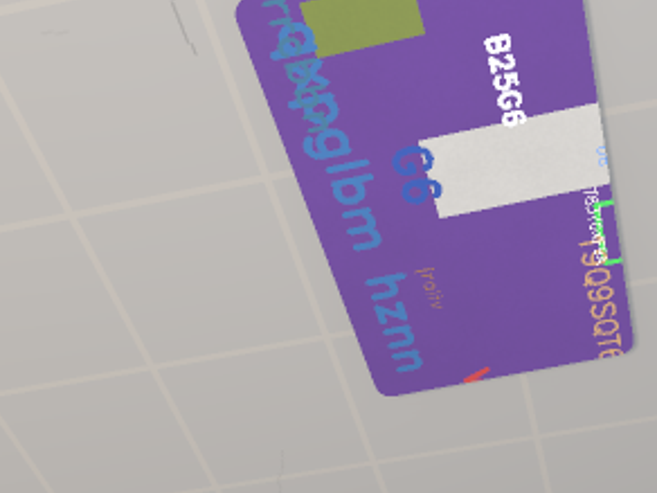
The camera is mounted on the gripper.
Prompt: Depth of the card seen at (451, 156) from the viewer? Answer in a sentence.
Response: The card seen at (451, 156) has a depth from the camera of 16.4 cm.

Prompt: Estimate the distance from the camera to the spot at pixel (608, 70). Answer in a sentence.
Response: Looking through the camera, the spot at pixel (608, 70) is about 15.3 cm away.

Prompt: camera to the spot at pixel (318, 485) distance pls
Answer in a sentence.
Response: The range from the camera to the spot at pixel (318, 485) is 21.4 cm.

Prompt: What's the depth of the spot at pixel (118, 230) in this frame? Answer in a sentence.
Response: The spot at pixel (118, 230) is at a depth of 18.1 cm.

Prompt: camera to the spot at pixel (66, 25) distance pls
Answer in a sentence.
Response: The camera is separated from the spot at pixel (66, 25) by 16.0 cm.

